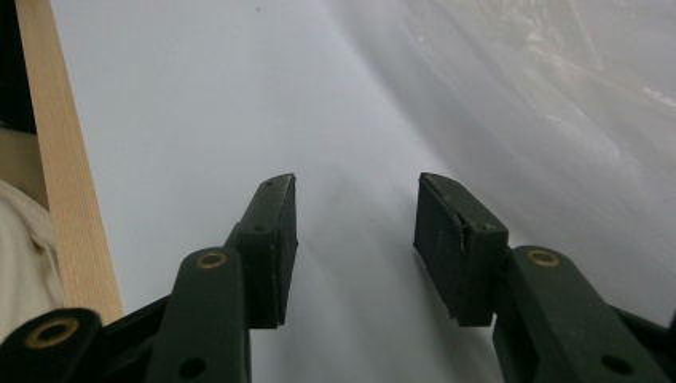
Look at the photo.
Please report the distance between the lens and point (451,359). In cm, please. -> 9.3 cm
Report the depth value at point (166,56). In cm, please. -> 17.8 cm
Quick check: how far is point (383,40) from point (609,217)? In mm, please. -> 106 mm
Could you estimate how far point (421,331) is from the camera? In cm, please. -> 10.1 cm
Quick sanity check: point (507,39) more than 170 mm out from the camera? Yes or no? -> No
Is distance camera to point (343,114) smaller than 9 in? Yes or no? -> Yes
